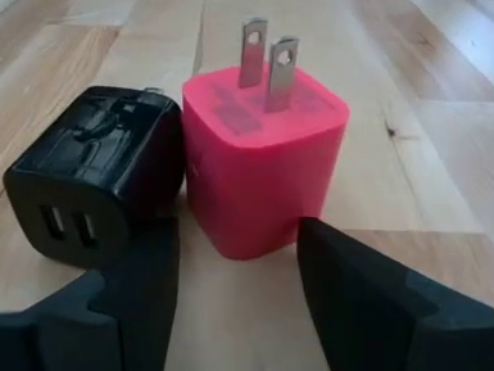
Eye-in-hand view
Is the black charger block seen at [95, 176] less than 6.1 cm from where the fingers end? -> yes
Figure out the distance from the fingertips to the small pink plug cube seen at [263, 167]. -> 0.028 m, roughly.
